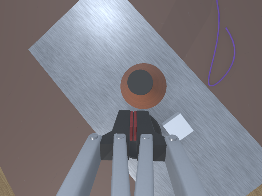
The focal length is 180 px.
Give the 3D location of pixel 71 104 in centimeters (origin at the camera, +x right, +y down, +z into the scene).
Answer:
(-14.1, 1.5, 42.8)

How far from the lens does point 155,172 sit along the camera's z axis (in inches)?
15.78

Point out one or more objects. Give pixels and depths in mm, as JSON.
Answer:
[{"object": "cube", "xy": [177, 126], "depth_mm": 354}, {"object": "bottle", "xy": [143, 86], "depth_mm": 210}]

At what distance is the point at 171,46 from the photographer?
0.40 metres

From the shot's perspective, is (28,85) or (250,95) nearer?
(250,95)

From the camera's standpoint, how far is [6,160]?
44.9cm

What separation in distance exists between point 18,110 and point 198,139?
1.420ft

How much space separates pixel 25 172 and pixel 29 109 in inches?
6.12

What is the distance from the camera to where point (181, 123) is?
0.35m

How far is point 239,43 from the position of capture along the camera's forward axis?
1.252 ft

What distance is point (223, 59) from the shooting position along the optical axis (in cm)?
38.5

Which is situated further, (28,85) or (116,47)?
(28,85)

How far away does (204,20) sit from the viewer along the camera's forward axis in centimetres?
39.1

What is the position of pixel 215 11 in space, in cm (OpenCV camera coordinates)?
(18.2, -18.8, 38.9)

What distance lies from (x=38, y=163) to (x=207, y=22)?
1.680 ft

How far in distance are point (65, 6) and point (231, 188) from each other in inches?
21.90

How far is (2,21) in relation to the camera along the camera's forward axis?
1.491 feet
